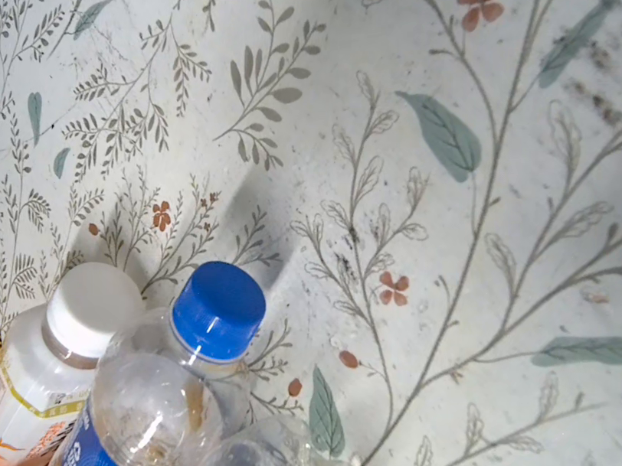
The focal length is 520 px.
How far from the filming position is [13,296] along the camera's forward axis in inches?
14.29

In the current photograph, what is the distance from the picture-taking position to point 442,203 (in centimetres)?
16.5

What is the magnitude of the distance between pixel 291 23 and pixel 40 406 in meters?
0.197

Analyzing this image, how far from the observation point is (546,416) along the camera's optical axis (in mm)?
154

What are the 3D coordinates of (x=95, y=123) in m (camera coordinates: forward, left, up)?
(0.276, 0.119, 0.056)

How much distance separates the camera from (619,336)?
14.0 centimetres

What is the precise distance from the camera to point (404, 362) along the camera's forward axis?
0.590ft

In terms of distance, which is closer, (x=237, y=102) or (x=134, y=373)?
(x=134, y=373)

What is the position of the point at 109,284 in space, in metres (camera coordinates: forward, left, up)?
(0.241, 0.096, -0.023)

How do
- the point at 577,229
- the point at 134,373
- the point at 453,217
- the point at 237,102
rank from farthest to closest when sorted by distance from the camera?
the point at 237,102 > the point at 134,373 > the point at 453,217 > the point at 577,229

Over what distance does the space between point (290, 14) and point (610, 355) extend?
148mm

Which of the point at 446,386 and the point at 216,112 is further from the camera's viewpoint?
the point at 216,112

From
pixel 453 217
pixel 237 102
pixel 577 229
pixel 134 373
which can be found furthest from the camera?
pixel 237 102

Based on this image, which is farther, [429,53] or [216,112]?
[216,112]

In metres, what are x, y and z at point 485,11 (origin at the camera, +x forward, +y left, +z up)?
(0.151, -0.050, 0.060)

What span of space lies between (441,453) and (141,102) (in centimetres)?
19.8

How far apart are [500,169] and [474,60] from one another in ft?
0.103

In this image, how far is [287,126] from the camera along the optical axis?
0.199 meters

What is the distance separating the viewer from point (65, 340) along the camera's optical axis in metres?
0.226

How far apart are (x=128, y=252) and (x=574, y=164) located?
0.215 metres

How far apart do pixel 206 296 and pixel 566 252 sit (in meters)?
0.112

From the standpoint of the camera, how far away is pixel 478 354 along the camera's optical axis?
16.4 cm

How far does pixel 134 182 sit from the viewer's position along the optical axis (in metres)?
0.262
